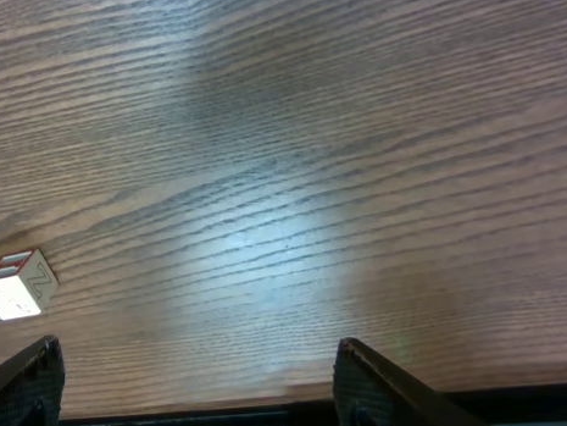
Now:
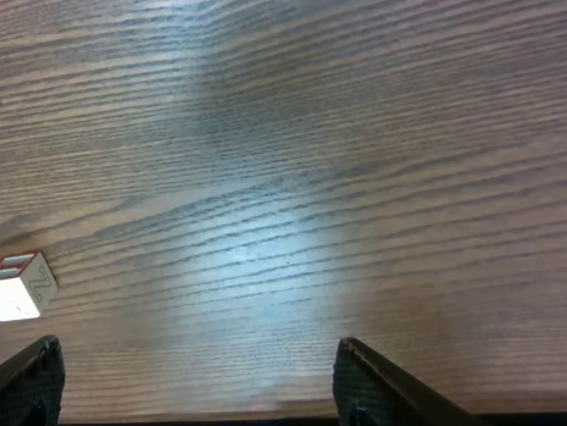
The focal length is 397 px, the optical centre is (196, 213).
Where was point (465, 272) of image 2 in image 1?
[467, 246]
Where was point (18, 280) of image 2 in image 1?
[17, 278]
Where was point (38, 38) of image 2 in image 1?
[19, 31]
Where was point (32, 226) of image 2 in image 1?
[28, 223]
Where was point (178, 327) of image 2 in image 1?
[181, 317]
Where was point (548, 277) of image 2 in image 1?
[552, 247]
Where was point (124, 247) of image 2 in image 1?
[122, 239]
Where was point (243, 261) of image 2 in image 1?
[241, 247]
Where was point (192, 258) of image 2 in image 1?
[189, 246]
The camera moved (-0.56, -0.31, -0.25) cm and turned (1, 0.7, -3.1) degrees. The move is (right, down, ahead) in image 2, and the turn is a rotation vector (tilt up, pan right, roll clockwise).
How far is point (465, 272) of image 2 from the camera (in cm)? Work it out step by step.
Match in image 1: (467, 246)
Lens distortion: small
Without the rotation = (467, 246) rotated by (-1, -0.7, 3.1) degrees = (458, 267)
Parallax in x = 458 − 465 = -7 px, too small to triangulate
Depth ≈ 22.6 cm
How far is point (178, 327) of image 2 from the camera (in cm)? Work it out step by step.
Match in image 1: (181, 317)
Lens distortion: small
Without the rotation = (181, 317) rotated by (-1, -0.7, 3.1) degrees = (170, 323)
Parallax in x = 170 − 178 = -8 px, too small to triangulate
Depth ≈ 27.4 cm
